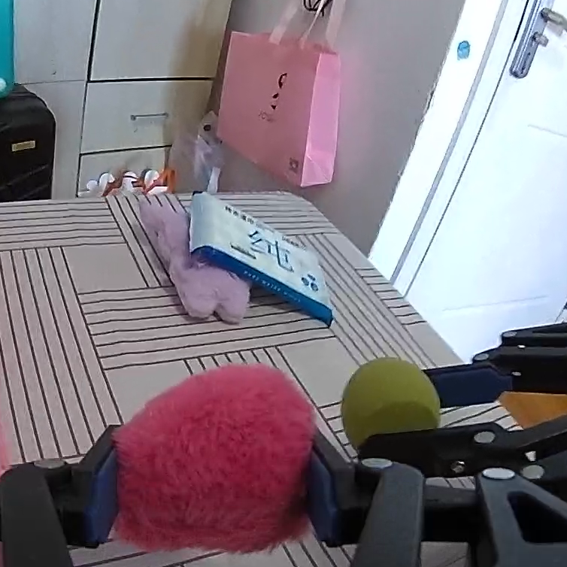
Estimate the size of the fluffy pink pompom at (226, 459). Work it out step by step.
True span ≈ 4.6 cm
Edge pixels: (118, 459), (308, 459)
Span in pixels = 308 - 118 = 190 px
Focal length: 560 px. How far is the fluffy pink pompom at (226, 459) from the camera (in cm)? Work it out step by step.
Depth = focal length × true span / span in pixels = 560 × 4.6 / 190 = 13.6 cm
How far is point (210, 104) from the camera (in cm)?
138.2
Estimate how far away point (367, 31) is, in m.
0.903
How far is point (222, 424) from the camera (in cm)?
13.4
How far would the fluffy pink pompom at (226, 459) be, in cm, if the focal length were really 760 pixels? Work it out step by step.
Depth = focal length × true span / span in pixels = 760 × 4.6 / 190 = 18.4 cm
